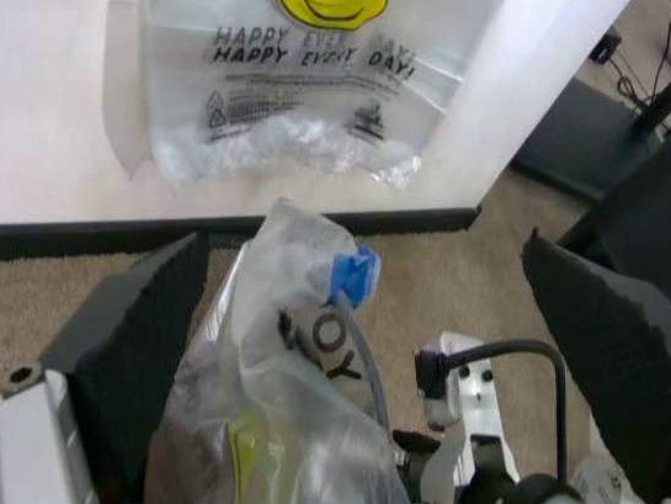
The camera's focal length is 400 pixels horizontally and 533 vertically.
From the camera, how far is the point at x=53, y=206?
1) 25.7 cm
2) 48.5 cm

2

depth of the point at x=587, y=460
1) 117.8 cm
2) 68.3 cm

2

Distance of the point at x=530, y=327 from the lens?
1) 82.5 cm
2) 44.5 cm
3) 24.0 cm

1

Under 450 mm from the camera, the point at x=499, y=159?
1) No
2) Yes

1

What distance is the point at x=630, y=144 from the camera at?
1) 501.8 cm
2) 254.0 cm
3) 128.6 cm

3

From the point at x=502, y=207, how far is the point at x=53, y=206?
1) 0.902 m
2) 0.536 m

1

